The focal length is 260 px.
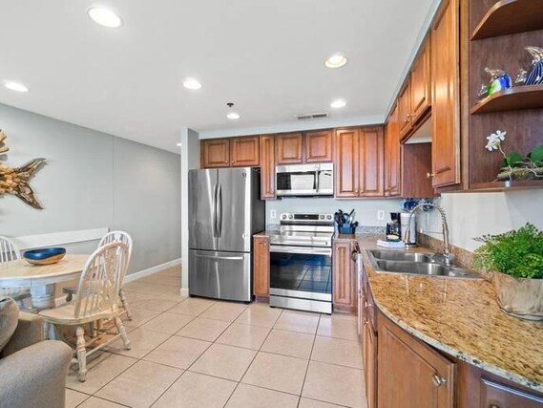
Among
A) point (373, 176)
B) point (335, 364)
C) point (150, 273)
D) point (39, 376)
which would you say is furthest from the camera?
point (150, 273)

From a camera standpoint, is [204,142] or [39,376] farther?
[204,142]

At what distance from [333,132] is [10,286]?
347 cm

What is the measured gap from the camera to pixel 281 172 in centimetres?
355

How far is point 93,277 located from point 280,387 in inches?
67.2

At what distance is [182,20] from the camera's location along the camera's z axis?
4.91 feet

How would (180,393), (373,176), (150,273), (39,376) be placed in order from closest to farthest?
(39,376) → (180,393) → (373,176) → (150,273)

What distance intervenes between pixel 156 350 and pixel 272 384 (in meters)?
1.11

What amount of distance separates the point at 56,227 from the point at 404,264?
12.7 feet

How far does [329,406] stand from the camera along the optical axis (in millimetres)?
1720

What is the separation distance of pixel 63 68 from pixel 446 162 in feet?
8.77

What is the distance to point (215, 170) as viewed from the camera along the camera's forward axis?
3.47m

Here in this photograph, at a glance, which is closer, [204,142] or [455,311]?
[455,311]

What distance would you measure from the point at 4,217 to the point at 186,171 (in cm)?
201

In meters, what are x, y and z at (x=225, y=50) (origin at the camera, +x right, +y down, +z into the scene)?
(-0.32, -1.07, 1.81)

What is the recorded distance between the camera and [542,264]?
3.06 ft

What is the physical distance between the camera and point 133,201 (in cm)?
433

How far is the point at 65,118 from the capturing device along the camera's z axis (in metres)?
3.17

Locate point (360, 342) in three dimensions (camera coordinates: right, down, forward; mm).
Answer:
(810, 1274, 2466)

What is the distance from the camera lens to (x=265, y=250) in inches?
132

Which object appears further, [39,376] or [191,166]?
[191,166]

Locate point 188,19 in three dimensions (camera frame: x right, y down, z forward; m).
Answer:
(-0.48, -1.07, 1.49)

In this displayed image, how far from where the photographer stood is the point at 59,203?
3208 millimetres
